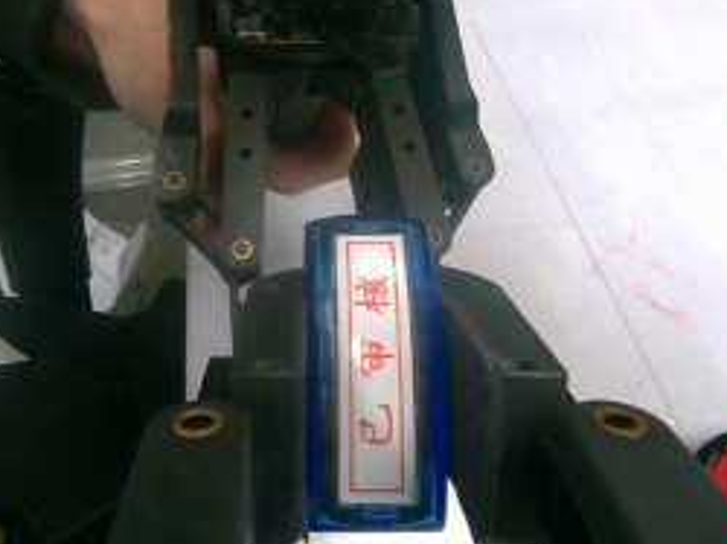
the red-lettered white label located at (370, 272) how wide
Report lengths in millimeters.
10 mm

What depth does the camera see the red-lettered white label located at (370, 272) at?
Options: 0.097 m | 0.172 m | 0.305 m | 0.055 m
0.097 m

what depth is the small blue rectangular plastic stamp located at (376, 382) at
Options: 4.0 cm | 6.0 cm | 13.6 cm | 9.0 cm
9.0 cm

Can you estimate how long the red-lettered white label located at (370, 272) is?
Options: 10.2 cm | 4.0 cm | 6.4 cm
4.0 cm

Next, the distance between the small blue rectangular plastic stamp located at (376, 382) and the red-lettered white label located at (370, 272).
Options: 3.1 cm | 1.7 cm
1.7 cm

